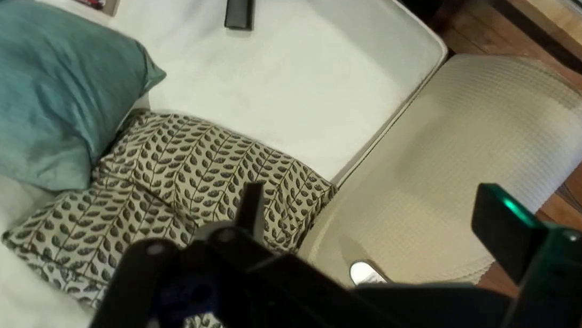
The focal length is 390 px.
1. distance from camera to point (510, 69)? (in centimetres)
57.7 centimetres
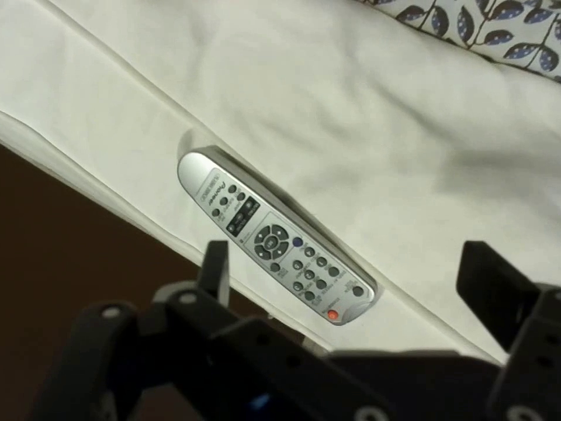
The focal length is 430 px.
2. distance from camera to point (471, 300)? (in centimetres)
15.3 centimetres
